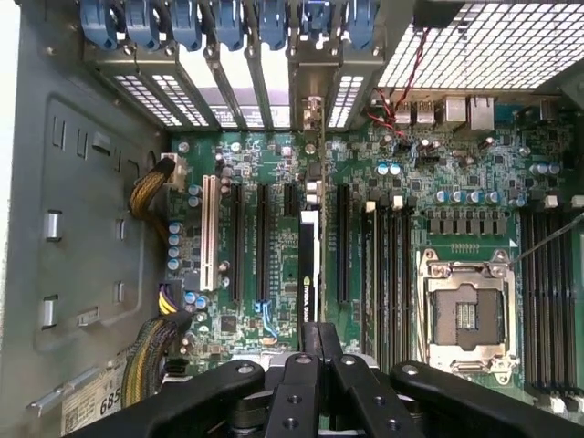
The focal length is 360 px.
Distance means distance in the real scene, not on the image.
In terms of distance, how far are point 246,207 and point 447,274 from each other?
16.2 centimetres

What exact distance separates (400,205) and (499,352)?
136mm

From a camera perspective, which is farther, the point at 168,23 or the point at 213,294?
the point at 213,294

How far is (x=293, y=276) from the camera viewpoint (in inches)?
10.93

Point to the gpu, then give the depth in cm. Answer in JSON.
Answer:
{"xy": [309, 265], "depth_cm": 21.0}

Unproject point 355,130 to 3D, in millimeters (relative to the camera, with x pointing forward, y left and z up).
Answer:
(283, -49, 72)

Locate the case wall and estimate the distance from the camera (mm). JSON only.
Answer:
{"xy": [92, 229], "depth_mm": 191}

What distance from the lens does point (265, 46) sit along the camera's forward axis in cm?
17.3

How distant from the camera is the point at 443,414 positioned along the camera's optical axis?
9.7 centimetres

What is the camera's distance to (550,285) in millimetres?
274

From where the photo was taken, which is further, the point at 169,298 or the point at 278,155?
the point at 278,155

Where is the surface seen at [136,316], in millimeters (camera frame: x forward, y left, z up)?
(242, 105, -63)

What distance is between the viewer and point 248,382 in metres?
0.103

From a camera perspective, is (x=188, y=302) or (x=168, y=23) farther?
(x=188, y=302)

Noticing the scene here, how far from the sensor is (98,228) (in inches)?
7.77

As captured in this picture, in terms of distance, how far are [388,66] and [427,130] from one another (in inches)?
3.22

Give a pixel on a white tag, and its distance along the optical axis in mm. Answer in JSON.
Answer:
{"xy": [92, 401], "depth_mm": 196}

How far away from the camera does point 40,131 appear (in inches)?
5.95

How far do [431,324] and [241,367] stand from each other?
205 millimetres

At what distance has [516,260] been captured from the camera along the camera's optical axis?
0.885 feet
